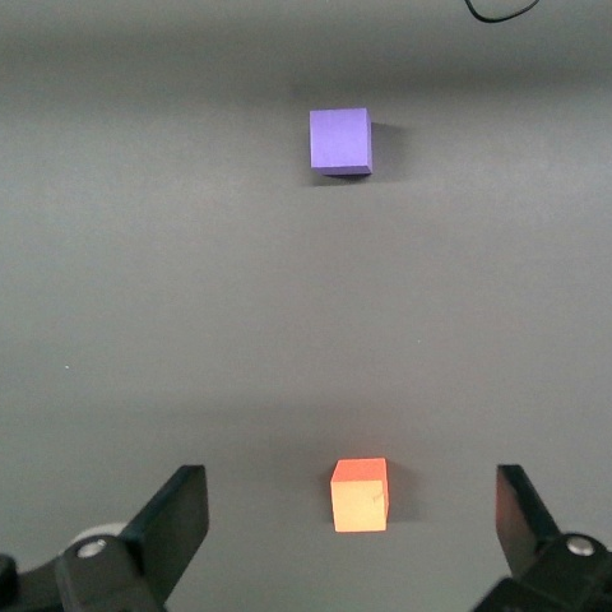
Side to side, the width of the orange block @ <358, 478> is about 7 cm.
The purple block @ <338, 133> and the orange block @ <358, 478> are 39 cm apart.
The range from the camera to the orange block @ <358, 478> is 58 cm.
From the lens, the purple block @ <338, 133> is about 53 cm away.
